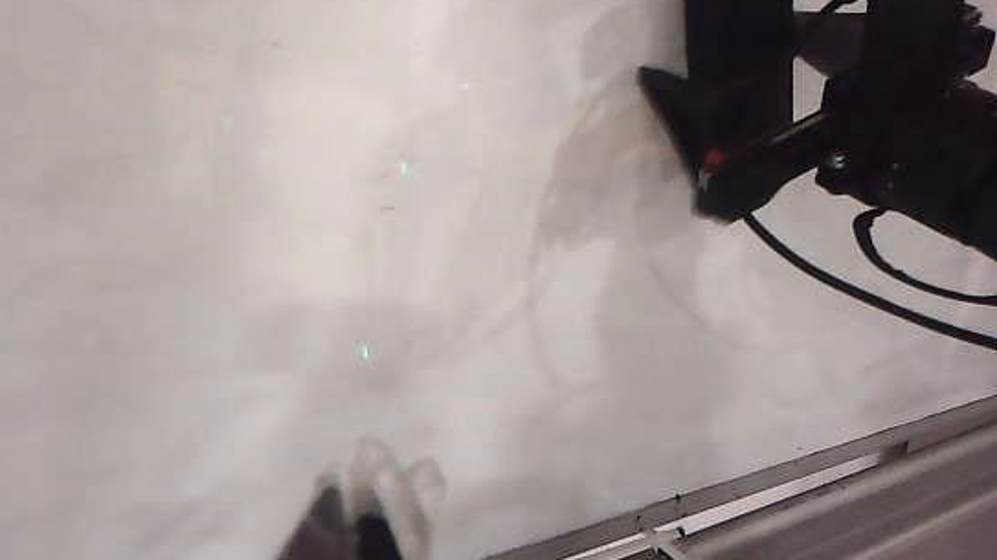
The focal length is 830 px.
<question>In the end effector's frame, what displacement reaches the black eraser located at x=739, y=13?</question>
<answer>Right 15.5 centimetres; up 6.9 centimetres; forward 23.0 centimetres.</answer>
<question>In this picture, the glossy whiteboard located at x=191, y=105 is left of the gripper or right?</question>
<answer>Left.</answer>
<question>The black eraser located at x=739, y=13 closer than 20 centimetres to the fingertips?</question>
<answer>Nope.</answer>
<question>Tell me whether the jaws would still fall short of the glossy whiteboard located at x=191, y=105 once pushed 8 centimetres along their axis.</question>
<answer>Yep.</answer>
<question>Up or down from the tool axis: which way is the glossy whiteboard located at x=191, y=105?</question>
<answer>Up.</answer>
